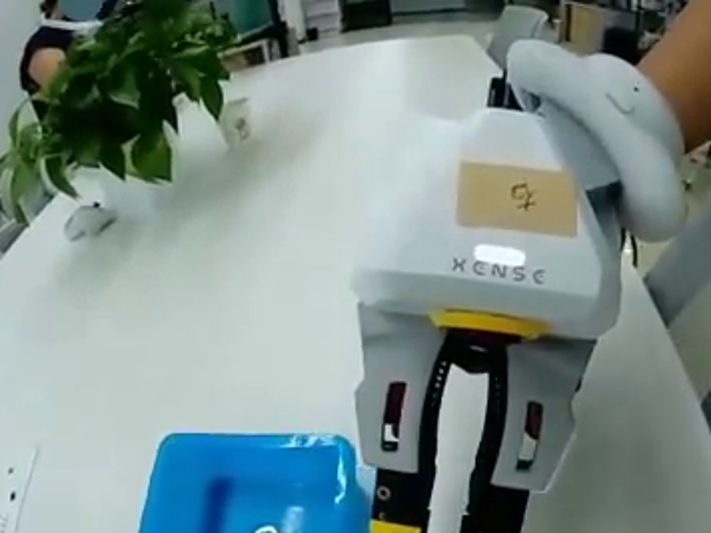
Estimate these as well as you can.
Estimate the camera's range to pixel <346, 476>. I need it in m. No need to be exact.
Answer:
That's 0.18 m.
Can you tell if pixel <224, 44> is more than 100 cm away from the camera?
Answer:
No.
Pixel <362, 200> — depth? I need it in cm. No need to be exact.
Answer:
Somewhere near 48 cm.
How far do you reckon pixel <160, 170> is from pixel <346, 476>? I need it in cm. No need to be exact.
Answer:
Around 47 cm.
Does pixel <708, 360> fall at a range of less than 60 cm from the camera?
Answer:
Yes.
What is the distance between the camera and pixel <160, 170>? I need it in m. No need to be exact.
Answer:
Estimated at 0.51 m.
